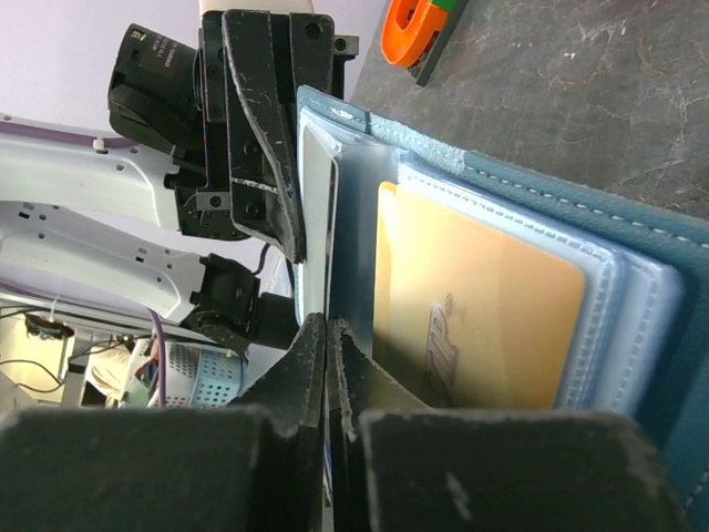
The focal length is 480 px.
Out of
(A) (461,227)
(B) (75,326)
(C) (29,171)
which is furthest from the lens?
(B) (75,326)

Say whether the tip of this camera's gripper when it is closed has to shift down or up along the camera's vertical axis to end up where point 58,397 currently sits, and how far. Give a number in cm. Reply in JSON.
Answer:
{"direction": "down", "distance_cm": 22.9}

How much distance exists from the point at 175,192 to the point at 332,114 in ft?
0.75

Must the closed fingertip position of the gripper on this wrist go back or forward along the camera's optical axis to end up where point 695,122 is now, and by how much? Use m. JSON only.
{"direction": "forward", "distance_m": 0.039}

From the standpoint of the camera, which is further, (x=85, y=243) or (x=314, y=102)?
(x=85, y=243)

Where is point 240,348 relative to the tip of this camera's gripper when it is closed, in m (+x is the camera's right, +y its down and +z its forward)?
(-0.118, 0.075, 0.378)

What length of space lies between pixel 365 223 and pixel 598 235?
0.06 metres

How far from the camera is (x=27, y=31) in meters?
0.63

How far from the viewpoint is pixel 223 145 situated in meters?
0.25

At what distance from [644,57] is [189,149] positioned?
25.9 cm

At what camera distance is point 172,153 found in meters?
0.32

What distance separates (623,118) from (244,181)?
0.18 m

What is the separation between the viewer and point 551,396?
8.3 centimetres

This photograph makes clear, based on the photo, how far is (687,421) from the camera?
0.226ft

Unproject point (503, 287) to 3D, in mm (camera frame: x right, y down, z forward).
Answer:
(26, 4, 85)

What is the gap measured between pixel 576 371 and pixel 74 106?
788 millimetres

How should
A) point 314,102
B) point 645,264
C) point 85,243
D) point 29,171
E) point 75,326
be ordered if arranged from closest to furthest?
point 645,264 → point 314,102 → point 29,171 → point 85,243 → point 75,326

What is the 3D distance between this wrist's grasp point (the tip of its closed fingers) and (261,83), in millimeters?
120

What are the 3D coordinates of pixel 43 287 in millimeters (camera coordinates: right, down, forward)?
(-531, 37, 789)

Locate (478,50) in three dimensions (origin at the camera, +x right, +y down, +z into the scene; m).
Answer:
(0.093, -0.163, 0.366)

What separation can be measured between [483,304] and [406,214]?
2.7 centimetres

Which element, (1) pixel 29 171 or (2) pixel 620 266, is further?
(1) pixel 29 171

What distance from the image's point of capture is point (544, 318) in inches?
3.14

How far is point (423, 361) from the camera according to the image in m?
0.11

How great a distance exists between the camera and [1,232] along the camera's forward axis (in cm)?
39.5

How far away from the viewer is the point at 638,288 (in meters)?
0.07
